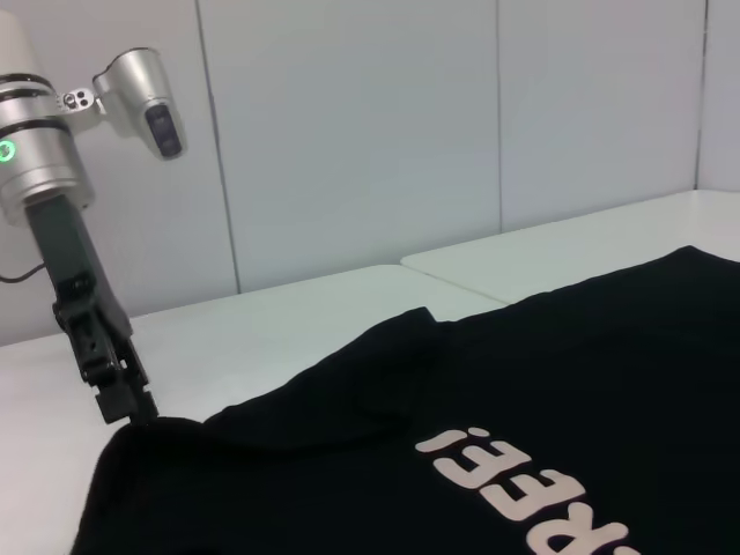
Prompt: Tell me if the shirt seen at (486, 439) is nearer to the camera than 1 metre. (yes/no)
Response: yes

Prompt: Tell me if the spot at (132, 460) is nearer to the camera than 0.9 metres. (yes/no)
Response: yes

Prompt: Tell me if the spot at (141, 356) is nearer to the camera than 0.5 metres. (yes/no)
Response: no

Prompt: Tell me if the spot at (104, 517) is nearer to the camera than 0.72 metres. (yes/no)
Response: yes

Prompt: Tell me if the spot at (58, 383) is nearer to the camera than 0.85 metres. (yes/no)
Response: yes

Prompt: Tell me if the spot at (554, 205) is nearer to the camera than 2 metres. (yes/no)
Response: yes

